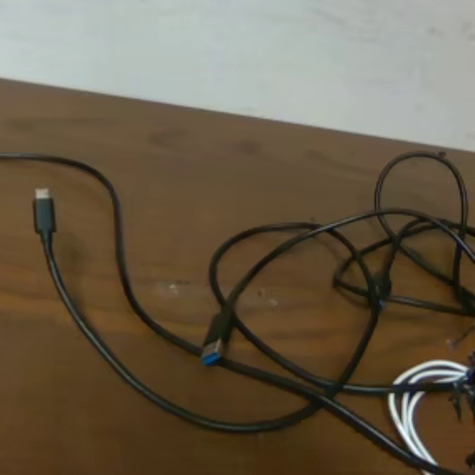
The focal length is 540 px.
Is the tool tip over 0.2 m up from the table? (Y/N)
N
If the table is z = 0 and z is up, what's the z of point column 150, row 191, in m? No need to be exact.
0.00 m
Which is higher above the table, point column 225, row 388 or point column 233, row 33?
Point column 233, row 33
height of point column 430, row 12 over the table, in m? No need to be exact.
0.15 m
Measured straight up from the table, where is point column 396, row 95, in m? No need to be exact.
0.05 m
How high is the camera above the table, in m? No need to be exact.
0.24 m
